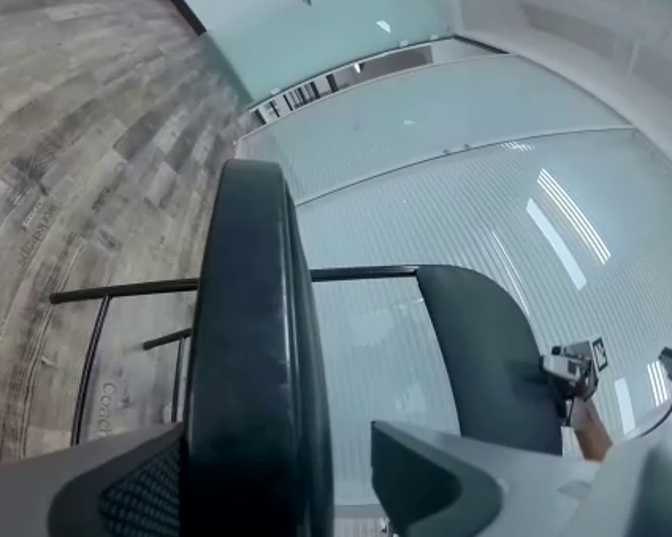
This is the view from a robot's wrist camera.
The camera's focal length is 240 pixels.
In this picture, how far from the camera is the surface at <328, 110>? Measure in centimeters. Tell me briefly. Approximately 139 centimeters.
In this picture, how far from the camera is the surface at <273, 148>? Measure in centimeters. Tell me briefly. Approximately 135 centimeters.
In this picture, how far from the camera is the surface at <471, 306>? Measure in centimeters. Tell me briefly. Approximately 39 centimeters.
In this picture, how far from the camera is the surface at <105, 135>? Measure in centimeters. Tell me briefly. Approximately 51 centimeters.
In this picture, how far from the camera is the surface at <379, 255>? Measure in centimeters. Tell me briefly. Approximately 78 centimeters.
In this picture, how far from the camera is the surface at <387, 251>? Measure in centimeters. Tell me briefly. Approximately 78 centimeters.
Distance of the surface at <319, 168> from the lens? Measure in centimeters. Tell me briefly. Looks like 109 centimeters.
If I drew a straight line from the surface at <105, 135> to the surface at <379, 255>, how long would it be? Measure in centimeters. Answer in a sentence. They're about 97 centimeters apart.
